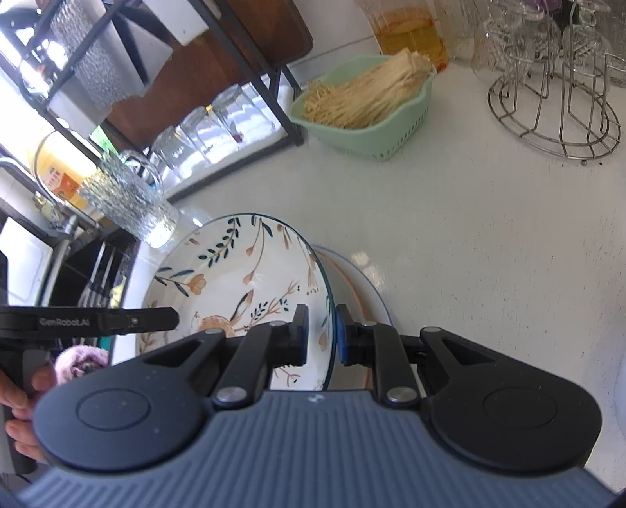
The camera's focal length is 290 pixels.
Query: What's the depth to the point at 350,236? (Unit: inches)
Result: Approximately 10.0 inches.
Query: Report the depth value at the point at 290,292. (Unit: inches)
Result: Approximately 7.0 inches.
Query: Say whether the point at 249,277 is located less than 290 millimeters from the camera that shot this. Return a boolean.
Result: True
